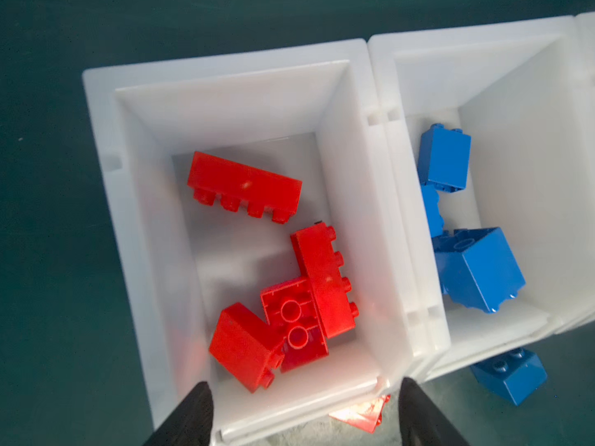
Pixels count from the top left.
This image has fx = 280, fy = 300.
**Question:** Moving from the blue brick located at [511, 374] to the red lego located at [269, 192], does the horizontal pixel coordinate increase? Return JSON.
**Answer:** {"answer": "no"}

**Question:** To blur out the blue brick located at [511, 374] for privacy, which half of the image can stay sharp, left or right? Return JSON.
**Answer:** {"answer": "left"}

